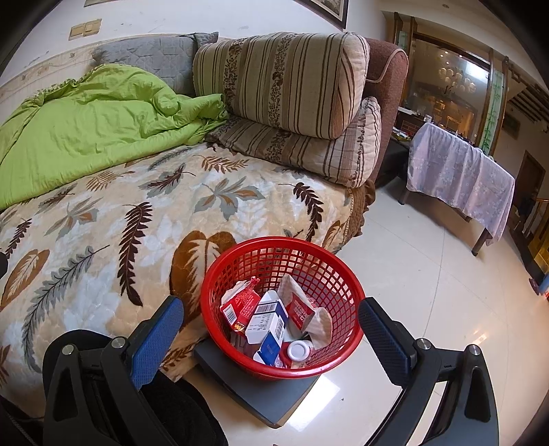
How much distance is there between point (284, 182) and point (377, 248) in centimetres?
79.9

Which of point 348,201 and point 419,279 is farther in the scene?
point 419,279

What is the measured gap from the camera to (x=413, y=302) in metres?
0.778

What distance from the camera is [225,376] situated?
0.299m

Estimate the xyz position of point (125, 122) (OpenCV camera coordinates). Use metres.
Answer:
(-0.552, -0.433, 0.568)

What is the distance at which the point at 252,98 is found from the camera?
2.038 feet

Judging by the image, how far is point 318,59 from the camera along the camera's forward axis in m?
0.371

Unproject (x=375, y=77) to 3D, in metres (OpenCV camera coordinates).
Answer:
(0.321, -0.493, 0.449)

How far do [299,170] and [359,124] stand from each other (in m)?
0.222

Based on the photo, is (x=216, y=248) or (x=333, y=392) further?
(x=333, y=392)

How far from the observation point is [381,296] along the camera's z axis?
796 mm

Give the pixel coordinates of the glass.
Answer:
(446, 89)

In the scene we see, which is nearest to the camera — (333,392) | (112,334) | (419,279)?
(112,334)

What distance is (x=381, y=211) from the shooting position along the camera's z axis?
1.377m

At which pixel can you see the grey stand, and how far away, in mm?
(268,395), 286 mm

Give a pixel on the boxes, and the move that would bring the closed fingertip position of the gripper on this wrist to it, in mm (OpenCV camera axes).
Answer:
(268,319), offset (-5, 71, 134)

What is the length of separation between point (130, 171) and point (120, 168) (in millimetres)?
82

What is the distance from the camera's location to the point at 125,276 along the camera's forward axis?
0.780 feet

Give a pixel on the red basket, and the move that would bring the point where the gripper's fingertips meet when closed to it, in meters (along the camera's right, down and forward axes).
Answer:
(347, 274), offset (0.108, 0.018, 0.158)

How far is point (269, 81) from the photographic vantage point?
0.529m

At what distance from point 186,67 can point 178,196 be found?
0.854m
